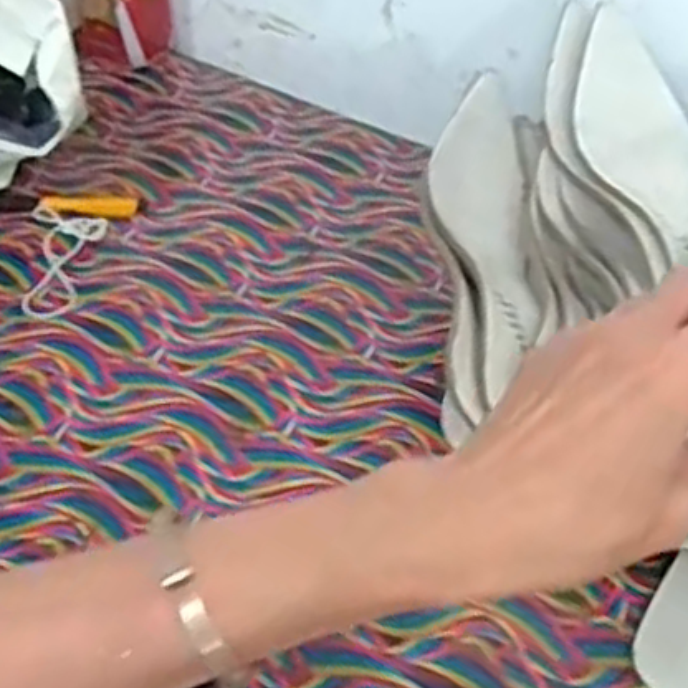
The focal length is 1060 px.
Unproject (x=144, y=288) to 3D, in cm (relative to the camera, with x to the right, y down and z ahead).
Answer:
(-13.2, -3.7, 69.5)

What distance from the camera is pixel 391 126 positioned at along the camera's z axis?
2.799 ft

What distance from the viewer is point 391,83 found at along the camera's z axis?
2.753ft

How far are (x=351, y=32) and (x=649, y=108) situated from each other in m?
0.28

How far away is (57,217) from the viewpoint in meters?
0.75

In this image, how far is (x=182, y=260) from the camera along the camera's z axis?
2.367 ft

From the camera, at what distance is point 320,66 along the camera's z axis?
0.88m

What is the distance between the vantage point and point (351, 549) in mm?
311

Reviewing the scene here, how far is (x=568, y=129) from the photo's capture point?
0.65 m

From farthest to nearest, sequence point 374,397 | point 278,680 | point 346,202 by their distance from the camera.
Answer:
point 346,202
point 374,397
point 278,680

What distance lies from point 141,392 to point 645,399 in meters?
0.37

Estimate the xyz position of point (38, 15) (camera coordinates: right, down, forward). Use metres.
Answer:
(-0.208, -0.224, 0.709)

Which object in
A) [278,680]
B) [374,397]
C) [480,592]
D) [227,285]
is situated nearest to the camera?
[480,592]

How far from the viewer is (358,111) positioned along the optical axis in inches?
34.26

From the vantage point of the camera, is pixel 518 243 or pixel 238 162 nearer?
pixel 518 243

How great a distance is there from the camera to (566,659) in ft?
1.64

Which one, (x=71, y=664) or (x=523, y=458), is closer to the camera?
(x=71, y=664)

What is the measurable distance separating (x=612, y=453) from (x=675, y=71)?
0.45 meters

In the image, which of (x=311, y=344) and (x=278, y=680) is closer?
(x=278, y=680)

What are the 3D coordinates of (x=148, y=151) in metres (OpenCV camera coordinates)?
(-0.156, -0.153, 0.831)

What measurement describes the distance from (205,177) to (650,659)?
1.552ft

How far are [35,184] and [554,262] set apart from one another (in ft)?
1.27

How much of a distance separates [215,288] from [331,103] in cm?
25.6
